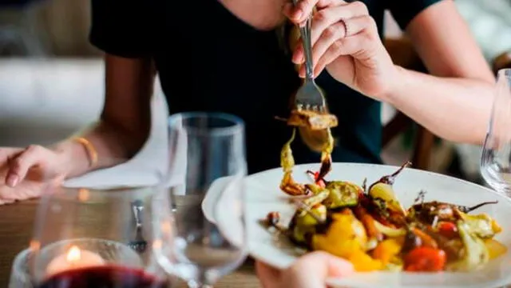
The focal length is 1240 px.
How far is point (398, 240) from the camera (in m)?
1.048
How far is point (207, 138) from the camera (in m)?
0.912
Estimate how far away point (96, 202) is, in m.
0.886
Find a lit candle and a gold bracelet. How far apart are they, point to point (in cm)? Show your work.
Lit candle: pixel (74, 261), depth ≈ 91.8 cm
Gold bracelet: pixel (89, 150), depth ≈ 145.2 cm
Difference in the image plane ≈ 10.0 cm
Depth difference = 145.2 - 91.8 = 53.4 cm
Total distance = √(difference in the image plane² + depth difference²) = √(10.0² + 53.4²) = 54.3 cm
